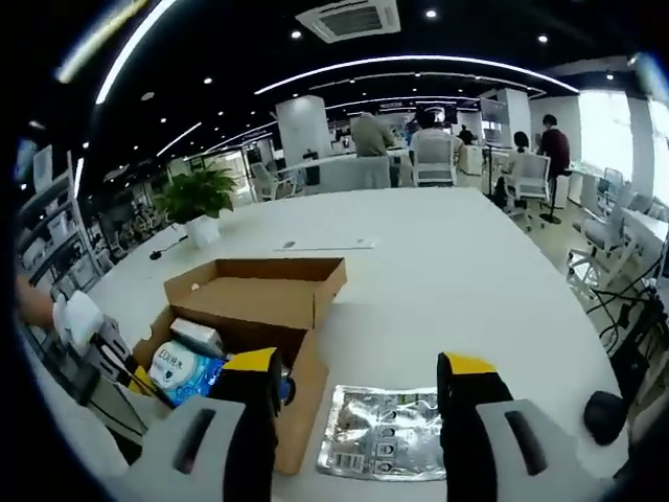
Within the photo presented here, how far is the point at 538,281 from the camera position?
332 mm

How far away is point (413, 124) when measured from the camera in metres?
4.738

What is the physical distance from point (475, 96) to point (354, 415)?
6.820 m

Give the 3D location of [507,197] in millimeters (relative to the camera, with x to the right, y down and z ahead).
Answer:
(2082, -792, 2349)

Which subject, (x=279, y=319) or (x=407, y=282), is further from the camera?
(x=407, y=282)

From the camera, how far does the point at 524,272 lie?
0.367m

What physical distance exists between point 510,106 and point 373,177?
4.827 metres

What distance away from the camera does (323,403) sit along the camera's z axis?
0.227 m

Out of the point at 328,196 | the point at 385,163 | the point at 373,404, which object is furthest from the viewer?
the point at 385,163

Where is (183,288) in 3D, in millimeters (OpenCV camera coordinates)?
(-323, 61, 328)

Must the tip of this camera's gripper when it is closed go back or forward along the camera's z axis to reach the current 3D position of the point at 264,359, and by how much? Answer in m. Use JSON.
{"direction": "back", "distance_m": 0.036}

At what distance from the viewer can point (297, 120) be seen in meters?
4.498

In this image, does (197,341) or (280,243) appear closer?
(197,341)

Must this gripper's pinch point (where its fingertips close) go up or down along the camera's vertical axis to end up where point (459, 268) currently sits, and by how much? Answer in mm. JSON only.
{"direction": "up", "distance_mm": 30}

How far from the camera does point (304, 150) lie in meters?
4.816

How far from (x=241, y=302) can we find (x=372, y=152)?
2.506 meters

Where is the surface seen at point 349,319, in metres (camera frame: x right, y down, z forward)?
(-0.004, 0.104, 0.352)

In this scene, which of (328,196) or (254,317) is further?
(328,196)

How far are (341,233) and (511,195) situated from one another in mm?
2586

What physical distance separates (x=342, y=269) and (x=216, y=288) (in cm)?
24.9

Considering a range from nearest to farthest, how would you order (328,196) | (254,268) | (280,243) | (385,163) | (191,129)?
1. (254,268)
2. (280,243)
3. (328,196)
4. (385,163)
5. (191,129)

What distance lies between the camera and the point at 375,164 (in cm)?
126.3

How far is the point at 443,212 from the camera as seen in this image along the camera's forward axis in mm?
700

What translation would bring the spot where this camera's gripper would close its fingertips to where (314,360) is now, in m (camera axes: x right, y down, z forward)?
(-0.053, 0.060, 0.094)

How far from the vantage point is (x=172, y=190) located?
23.87 inches

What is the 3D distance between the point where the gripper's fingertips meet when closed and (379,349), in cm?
18.2

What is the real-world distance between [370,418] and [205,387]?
199mm
